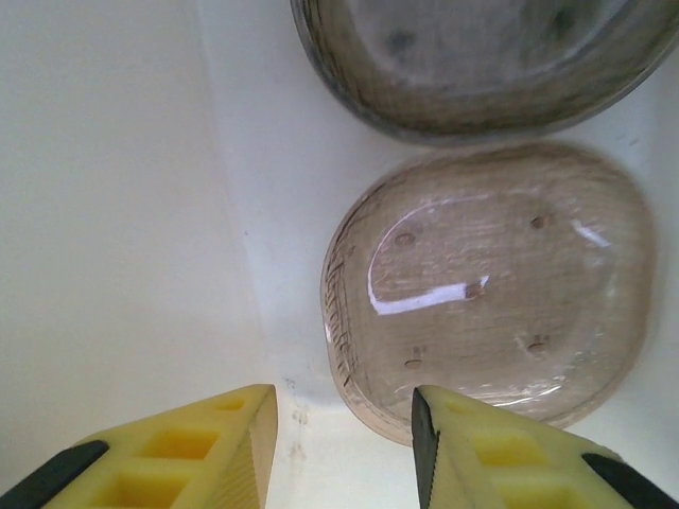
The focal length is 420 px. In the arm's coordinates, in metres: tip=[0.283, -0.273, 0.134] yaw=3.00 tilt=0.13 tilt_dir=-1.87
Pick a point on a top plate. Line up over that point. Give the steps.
Top plate: at (435, 71)
Spot straight below the gripper: (336, 252)
Offset right in the image ≈ 0.042 m
Offset up in the image ≈ 0.080 m
Image right, in the arm's axes = (cos(yaw), sin(yaw)) = (cos(3.00), sin(3.00)) = (-0.990, 0.141)
Image up, in the arm's axes = (-sin(yaw), cos(yaw)) = (-0.141, -0.990)
Move = offset right × image right + offset up × image up = 0.042 × (-0.990, 0.141) + 0.080 × (-0.141, -0.990) = (-0.053, -0.073) m
Goal = tip + move = (0.283, -0.273) + (-0.053, -0.073) = (0.230, -0.346) m
Distance to move = √((-0.053)² + (-0.073)²) = 0.090 m
Lined up already (within 0.02 m)? 0.090 ≥ 0.02, so no
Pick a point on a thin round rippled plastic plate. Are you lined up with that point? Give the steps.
Thin round rippled plastic plate: at (489, 270)
Spot straight below the gripper: (336, 252)
Offset right in the image ≈ 0.075 m
Offset up in the image ≈ -0.010 m
Image right, in the arm's axes = (cos(yaw), sin(yaw)) = (cos(3.00), sin(3.00)) = (-0.990, 0.141)
Image up, in the arm's axes = (-sin(yaw), cos(yaw)) = (-0.141, -0.990)
Move = offset right × image right + offset up × image up = 0.075 × (-0.990, 0.141) + (-0.010) × (-0.141, -0.990) = (-0.073, 0.020) m
Goal = tip + move = (0.283, -0.273) + (-0.073, 0.020) = (0.210, -0.253) m
Distance to move = √((-0.073)² + 0.020²) = 0.076 m
Lined up (within 0.02 m)? 0.076 ≥ 0.02, so no
